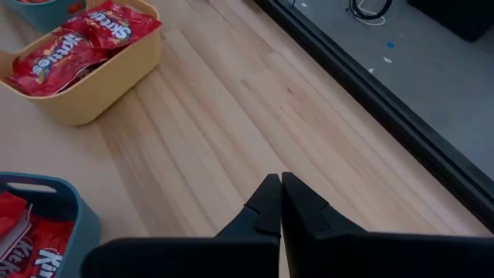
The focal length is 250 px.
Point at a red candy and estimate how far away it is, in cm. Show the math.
Pixel: (45, 72)
Edges: (20, 87), (87, 40)
Size in the image = sqrt((87 - 20)**2 + (87 - 40)**2) = 82 px
Actual size ~ 7.0 cm
Depth = focal length * actual size / size in the image = 250 * 7.0 / 82 = 21.3 cm
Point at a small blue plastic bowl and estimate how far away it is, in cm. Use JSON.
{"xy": [45, 15], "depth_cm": 29.5}
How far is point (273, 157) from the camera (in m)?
0.264
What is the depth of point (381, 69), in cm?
159.9
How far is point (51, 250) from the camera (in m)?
0.177
